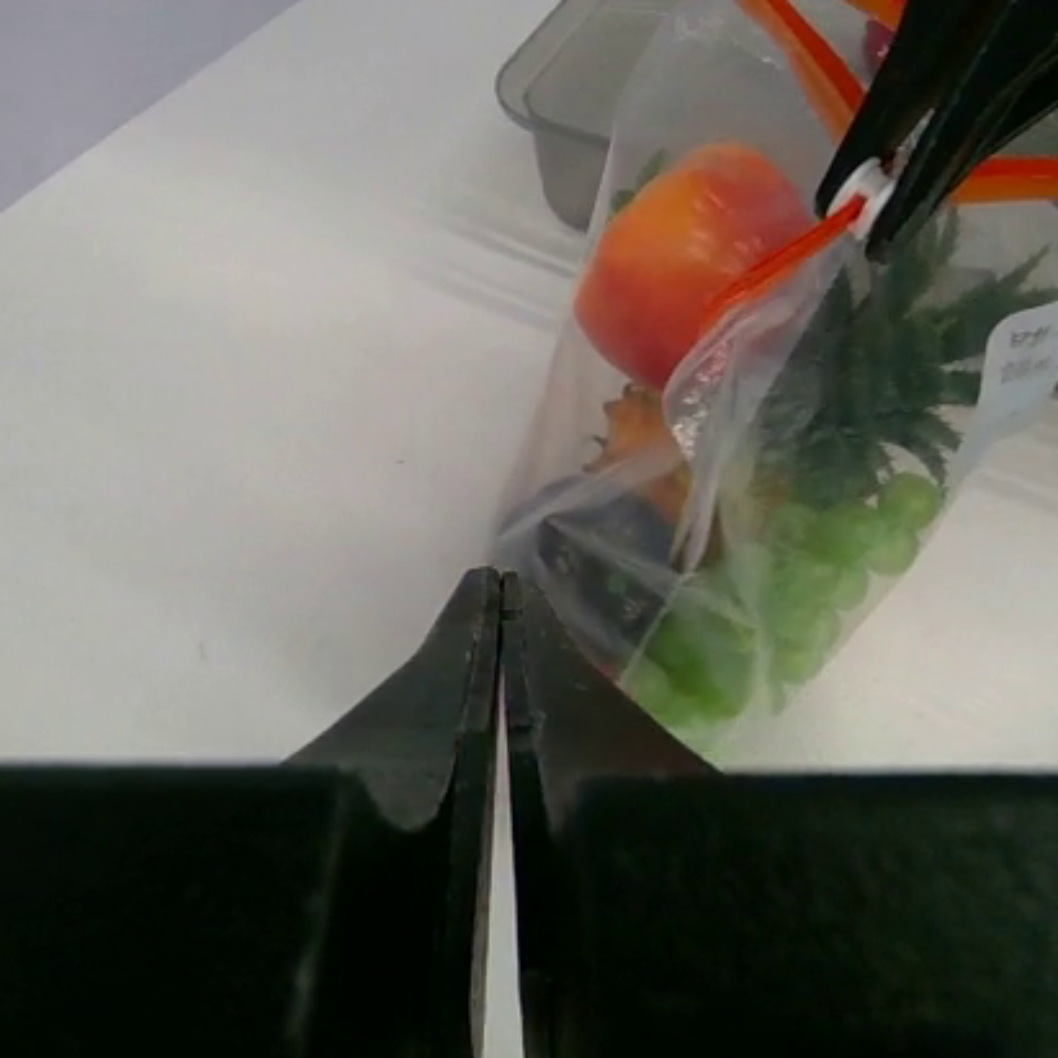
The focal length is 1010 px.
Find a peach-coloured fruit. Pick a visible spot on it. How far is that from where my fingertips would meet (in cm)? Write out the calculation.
Where the fingertips would meet: at (508, 603), depth ≈ 14.9 cm
Peach-coloured fruit: at (686, 258), depth ≈ 29.9 cm
Ahead = object depth − fingertip depth = 29.9 − 14.9 = 15.0 cm
Right of the fingertips ≈ 5.1 cm
Down from the fingertips ≈ -8.3 cm
Straight-line distance = √(ahead² + right² + down²) = √(15.0² + 5.1² + (-8.3)²) = 17.9 cm
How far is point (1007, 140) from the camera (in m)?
0.22
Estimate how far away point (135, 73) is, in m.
0.64
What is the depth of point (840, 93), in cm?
24.3
